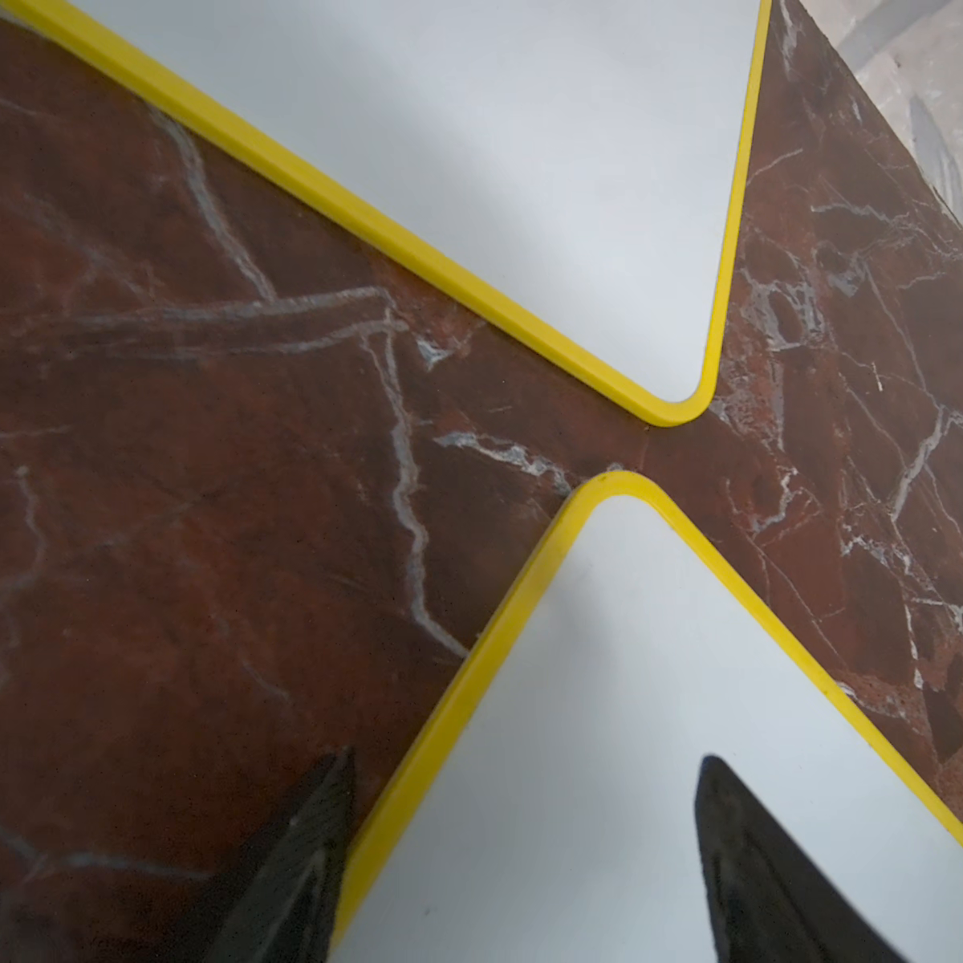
Do you know how far the fingertips are from the yellow-rimmed whiteboard at (x=525, y=851)? Answer in a sentence.
The gap from the gripper tips to the yellow-rimmed whiteboard at (x=525, y=851) is around 0.025 m.

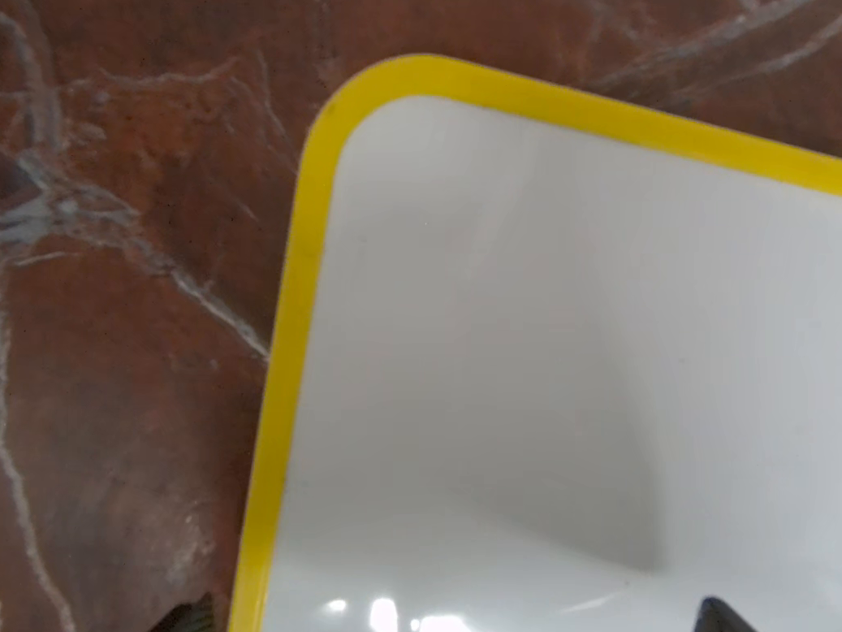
Do you know how far the fingertips are from the yellow-rimmed whiteboard at (x=664, y=360)? Answer in a sentence.
The gap from the gripper tips to the yellow-rimmed whiteboard at (x=664, y=360) is around 0.061 m.

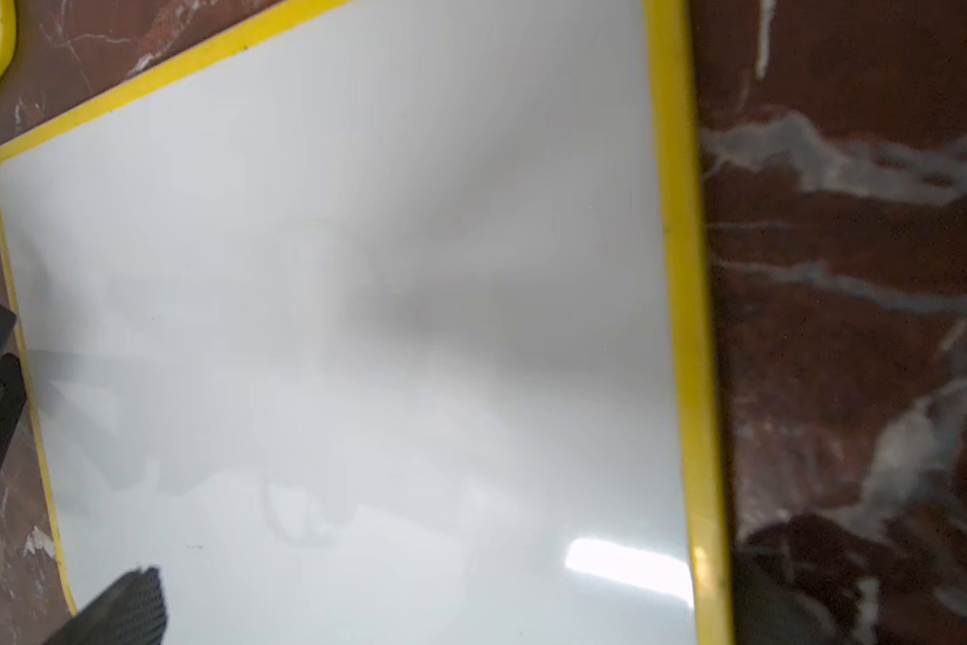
Do you know how far the fingertips are from the whiteboard at (x=355, y=264)? Answer in a sentence.
The gap from the gripper tips to the whiteboard at (x=355, y=264) is around 0.069 m.

